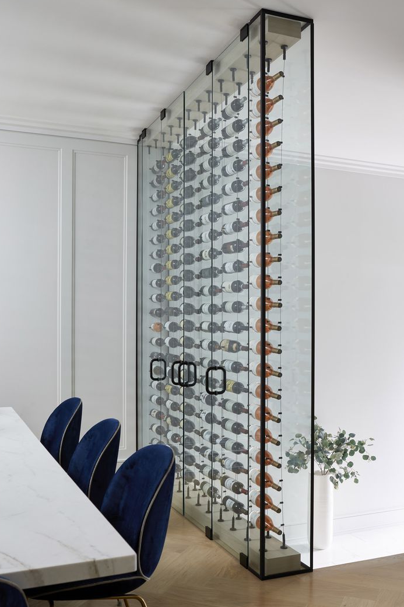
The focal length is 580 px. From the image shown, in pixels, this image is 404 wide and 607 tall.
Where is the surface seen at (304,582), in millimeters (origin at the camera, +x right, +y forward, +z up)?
(551, 3101, -1499)

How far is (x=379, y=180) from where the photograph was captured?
18.4 feet

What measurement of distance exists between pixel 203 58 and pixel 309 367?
2001mm

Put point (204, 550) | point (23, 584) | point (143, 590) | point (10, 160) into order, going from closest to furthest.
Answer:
1. point (23, 584)
2. point (143, 590)
3. point (204, 550)
4. point (10, 160)

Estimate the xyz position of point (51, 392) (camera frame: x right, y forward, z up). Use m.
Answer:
(-1.26, 4.87, -0.75)

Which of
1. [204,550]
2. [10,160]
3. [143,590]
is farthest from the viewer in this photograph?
[10,160]

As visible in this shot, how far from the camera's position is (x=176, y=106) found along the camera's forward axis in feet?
14.1

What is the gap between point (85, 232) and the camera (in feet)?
16.4

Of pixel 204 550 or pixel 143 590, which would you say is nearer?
pixel 143 590

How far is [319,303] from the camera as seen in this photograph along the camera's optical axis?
209 inches

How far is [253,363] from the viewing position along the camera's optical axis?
3.25 meters

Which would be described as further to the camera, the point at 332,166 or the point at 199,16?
the point at 332,166

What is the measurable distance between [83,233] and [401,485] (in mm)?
3861

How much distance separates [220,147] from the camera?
143 inches

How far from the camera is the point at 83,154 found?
16.3 ft

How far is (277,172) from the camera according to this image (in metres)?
3.15

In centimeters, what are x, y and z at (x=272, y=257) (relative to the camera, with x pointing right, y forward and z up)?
(38, 315, 25)

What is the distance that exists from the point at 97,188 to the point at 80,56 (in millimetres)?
1578

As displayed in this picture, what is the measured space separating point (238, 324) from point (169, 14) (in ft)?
5.61

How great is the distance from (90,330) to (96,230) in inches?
33.9

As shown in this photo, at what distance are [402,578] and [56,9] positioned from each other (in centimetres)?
359

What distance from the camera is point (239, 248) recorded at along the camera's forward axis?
11.1 ft

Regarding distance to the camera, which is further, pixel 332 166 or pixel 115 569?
pixel 332 166
